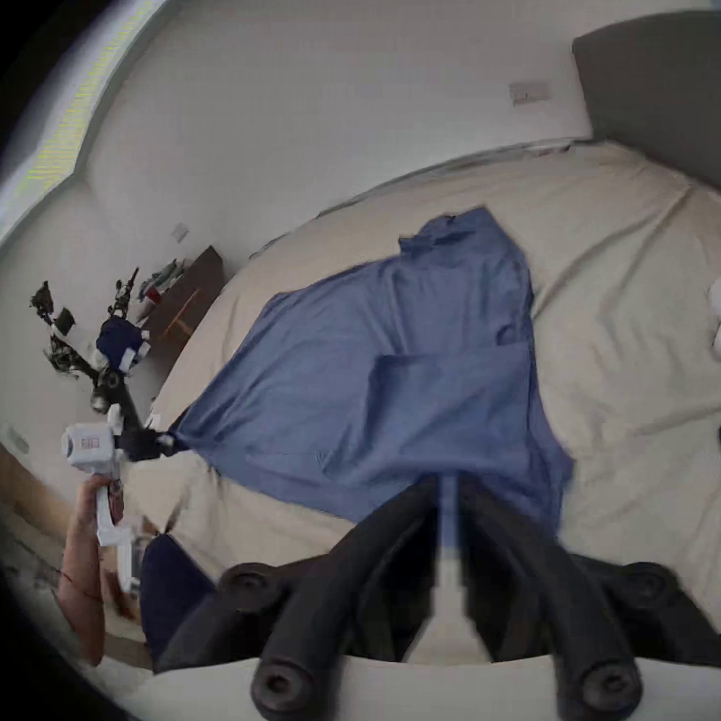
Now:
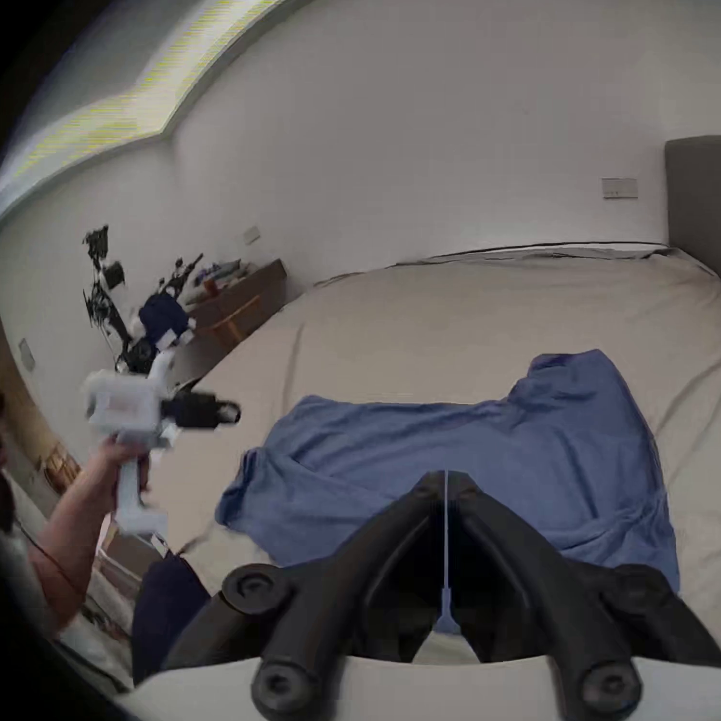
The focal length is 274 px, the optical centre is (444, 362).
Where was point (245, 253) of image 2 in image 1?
[179, 251]
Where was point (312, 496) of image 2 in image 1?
[242, 435]
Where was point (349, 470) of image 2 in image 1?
[268, 402]
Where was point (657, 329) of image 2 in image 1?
[565, 205]
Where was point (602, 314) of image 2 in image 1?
[505, 204]
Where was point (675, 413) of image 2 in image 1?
[580, 272]
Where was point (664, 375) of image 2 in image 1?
[569, 243]
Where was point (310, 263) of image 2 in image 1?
[240, 239]
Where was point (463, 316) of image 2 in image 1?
[369, 240]
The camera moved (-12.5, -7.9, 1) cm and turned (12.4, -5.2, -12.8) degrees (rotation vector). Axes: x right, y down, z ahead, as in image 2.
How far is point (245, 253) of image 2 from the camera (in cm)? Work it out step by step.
In image 1: (179, 251)
Lens distortion: too large to triangulate
Depth ≈ 158.6 cm
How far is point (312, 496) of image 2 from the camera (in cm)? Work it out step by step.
In image 1: (242, 435)
Lens distortion: too large to triangulate
Depth ≈ 35.2 cm
